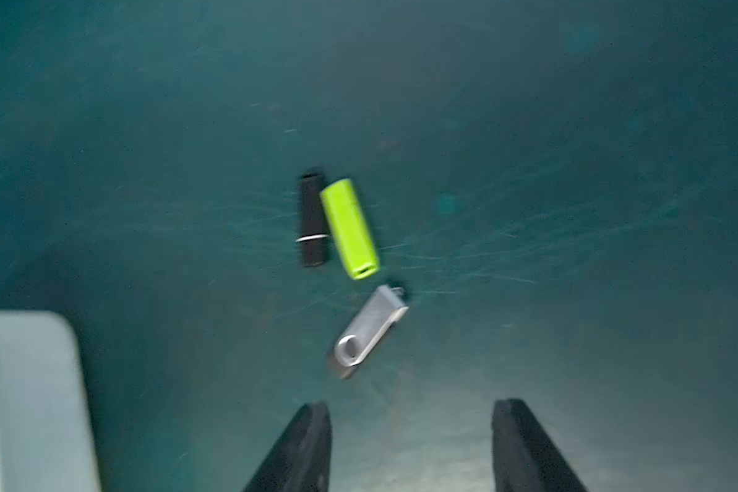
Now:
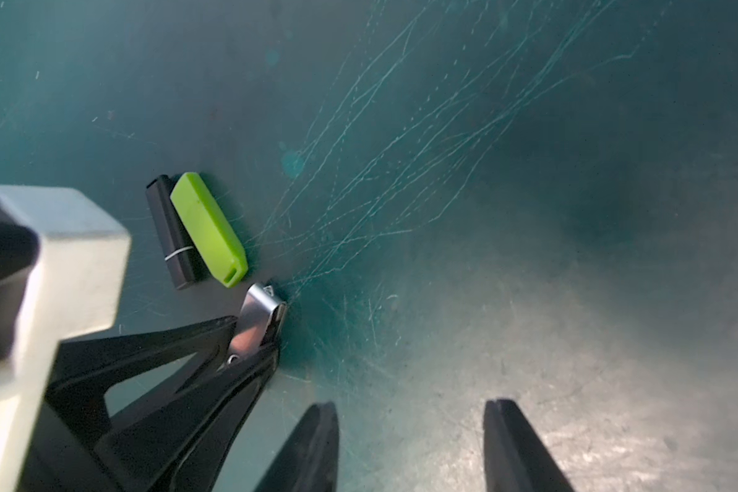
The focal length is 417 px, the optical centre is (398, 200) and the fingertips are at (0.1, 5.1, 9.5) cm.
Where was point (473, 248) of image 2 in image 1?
[581, 310]
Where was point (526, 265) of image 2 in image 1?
[619, 335]
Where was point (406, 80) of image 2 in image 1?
[560, 180]
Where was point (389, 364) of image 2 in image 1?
[487, 375]
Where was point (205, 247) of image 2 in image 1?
[347, 242]
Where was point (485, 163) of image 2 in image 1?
[605, 255]
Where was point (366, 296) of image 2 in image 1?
[481, 319]
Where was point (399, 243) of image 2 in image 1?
[522, 289]
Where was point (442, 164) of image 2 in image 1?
[572, 244]
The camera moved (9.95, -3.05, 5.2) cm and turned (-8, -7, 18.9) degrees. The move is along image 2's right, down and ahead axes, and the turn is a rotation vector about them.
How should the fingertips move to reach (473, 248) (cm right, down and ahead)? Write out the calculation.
Match in image 1: (581, 310)
Lens distortion: small
Corrected for the turn = (581, 310) rotated by (8, 7, -18.9) degrees = (659, 179)
Disparity in x = 659 − 473 = 186 px
Pixels from centre = 659 − 398 = 261 px
Depth = (focal length × move right − pixels from centre × move ahead) / disparity = (417 × 9.95 − 261 × 5.2) / 186 = (4149.15 − 1357.2) / 186 = 2791.95 / 186 = 15.0 cm
Right of the camera = (x − centre x) × depth / focal length = (473 − 398) × 15.0 / 417 = 2.7 cm
Down from the camera = (y − centre y) × depth / focal length = (248 − 200) × 15.0 / 417 = 1.7 cm
From the fingertips = (right, down, depth) − fingertips = (2.7, 1.7, 15.0) − (0.1, 5.1, 9.5) = (2.6, -3.4, 5.5) cm
Is that point where the fingertips would close? no
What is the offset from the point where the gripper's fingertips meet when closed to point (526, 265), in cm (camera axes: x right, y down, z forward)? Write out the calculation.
Match in image 1: (619, 335)
Lens distortion: small
Corrected for the turn = (619, 335) rotated by (8, 7, -18.9) degrees = (707, 192)
Disparity in x = 707 − 526 = 181 px
Pixels from centre = 707 − 398 = 309 px
Depth = (focal length × move right − pixels from centre × move ahead) / disparity = (417 × 9.95 − 309 × 5.2) / 181 = (4149.15 − 1606.8) / 181 = 2542.35 / 181 = 14.0 cm
Right of the camera ≈ 4.3 cm
Down from the camera ≈ 2.0 cm
From the fingertips = (right, down, depth) − fingertips = (4.3, 2.0, 14.0) − (0.1, 5.1, 9.5) = (4.2, -3.1, 4.5) cm
Is that point where the fingertips would close? no
